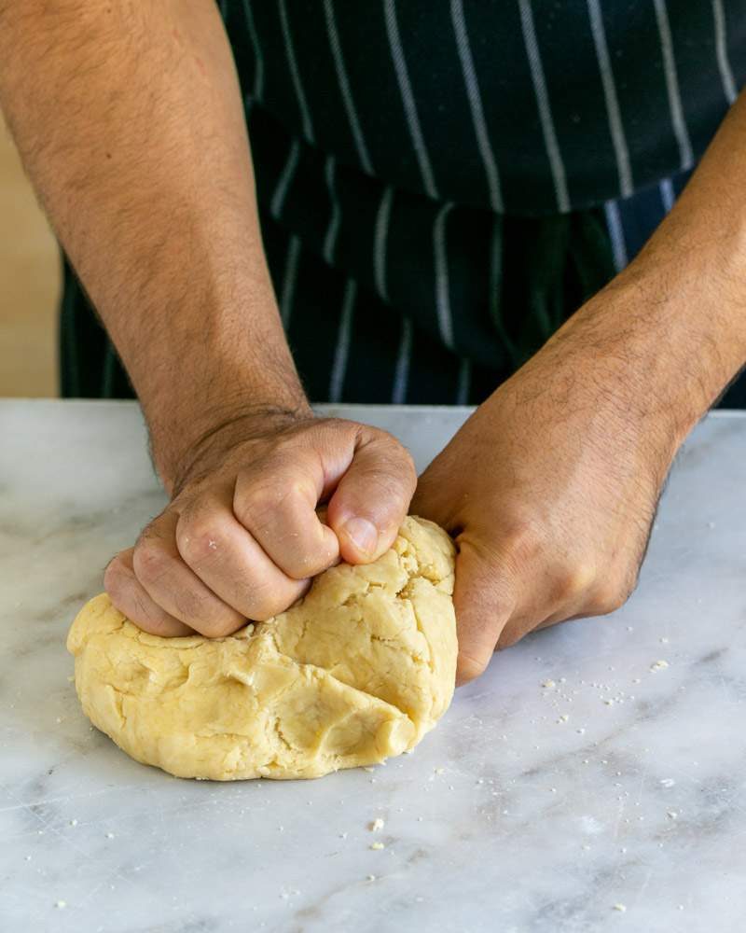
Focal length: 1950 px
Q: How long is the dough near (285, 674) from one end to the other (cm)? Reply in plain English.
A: Lengthwise, the dough near (285, 674) comes in at around 19.5 centimetres.
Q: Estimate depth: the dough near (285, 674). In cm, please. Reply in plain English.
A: The depth at the dough near (285, 674) is 101.5 centimetres.
